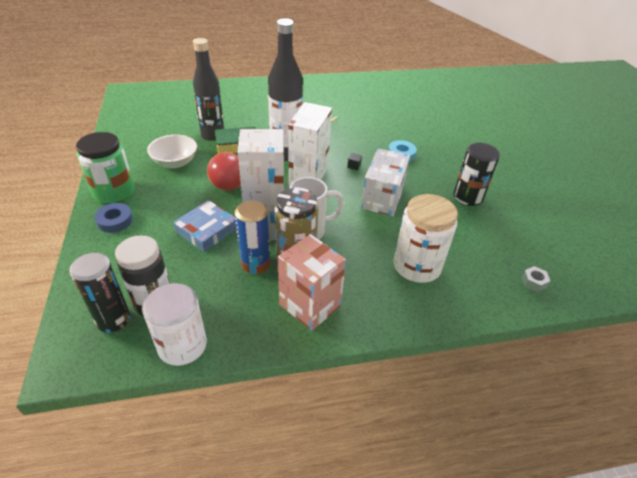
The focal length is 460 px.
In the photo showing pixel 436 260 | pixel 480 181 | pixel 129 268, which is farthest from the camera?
pixel 480 181

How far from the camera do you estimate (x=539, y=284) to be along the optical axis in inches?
32.05

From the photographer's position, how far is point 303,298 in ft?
2.337

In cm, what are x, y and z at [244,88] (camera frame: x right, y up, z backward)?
(-21.5, 43.8, -134.2)

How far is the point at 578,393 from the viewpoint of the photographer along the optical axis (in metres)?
1.528

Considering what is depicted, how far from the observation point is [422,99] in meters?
1.338

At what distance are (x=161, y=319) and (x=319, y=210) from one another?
35.0cm

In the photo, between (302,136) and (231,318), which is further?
(302,136)

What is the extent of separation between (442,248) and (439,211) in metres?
0.062

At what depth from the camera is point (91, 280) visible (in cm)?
64.1

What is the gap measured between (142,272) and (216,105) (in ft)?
1.774

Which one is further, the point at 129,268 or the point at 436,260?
the point at 436,260

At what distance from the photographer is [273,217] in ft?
2.802

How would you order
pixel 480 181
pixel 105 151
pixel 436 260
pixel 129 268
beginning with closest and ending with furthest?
pixel 129 268 → pixel 436 260 → pixel 105 151 → pixel 480 181

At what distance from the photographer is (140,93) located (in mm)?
1296

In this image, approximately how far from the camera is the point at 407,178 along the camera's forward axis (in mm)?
1057

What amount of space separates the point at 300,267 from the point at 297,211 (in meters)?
0.096

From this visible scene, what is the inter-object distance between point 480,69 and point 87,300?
135.8 centimetres

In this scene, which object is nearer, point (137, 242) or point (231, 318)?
point (137, 242)

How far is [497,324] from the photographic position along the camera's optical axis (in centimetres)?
77.4

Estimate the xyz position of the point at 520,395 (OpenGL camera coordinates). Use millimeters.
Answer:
(661, -514, -1515)

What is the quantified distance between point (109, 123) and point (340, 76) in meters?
0.682

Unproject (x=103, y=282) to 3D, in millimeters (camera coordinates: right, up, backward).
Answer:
(-306, -61, -656)
